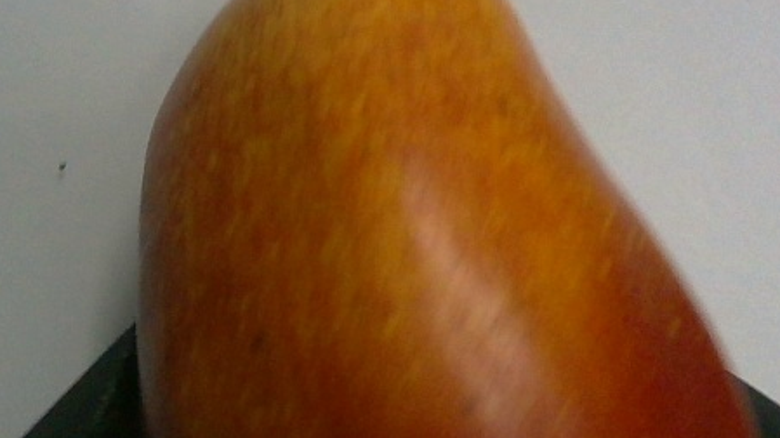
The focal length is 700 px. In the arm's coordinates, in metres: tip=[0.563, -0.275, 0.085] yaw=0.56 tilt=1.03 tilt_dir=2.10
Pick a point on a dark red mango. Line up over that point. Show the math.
Dark red mango: at (426, 301)
Going straight down, the gripper lands at: (382, 351)
Error right in the image ≈ -0.001 m
Error up in the image ≈ -0.008 m, ignoring height (the point only appears above the landing spot because of the viewpoint)
Image right, in the arm's axes = (cos(yaw), sin(yaw)) = (cos(0.56), sin(0.56)) = (0.847, 0.531)
Image up, in the arm's axes = (-sin(yaw), cos(yaw)) = (-0.531, 0.847)
Move = error right · image right + error up · image up = -0.001 · (0.847, 0.531) + (-0.008) · (-0.531, 0.847) = (0.003, -0.007) m
New position = tip + move = (0.563, -0.275) + (0.003, -0.007) = (0.566, -0.282) m
Distance to move = √(0.003² + (-0.007)²) = 0.008 m
Lined up before moving (within 0.02 m)? 0.008 < 0.02, so yes
